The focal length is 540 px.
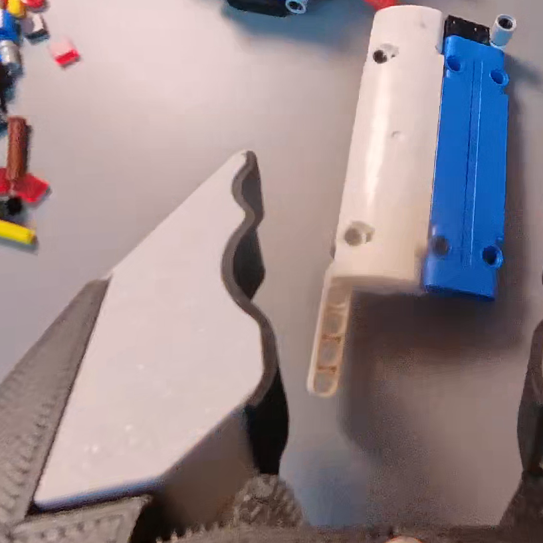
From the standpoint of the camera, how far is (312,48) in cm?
19.4

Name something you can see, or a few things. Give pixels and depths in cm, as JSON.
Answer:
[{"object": "white-and-blue panel", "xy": [431, 155], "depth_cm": 15.3}]

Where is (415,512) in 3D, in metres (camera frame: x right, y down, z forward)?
(0.042, 0.067, 0.153)

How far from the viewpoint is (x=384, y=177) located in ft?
0.502

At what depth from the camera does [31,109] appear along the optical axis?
0.217 m

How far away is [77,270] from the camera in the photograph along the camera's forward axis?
19.7 cm

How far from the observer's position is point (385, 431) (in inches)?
6.29

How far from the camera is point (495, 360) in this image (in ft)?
0.507

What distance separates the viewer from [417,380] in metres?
0.160

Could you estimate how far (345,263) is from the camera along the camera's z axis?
0.493 ft
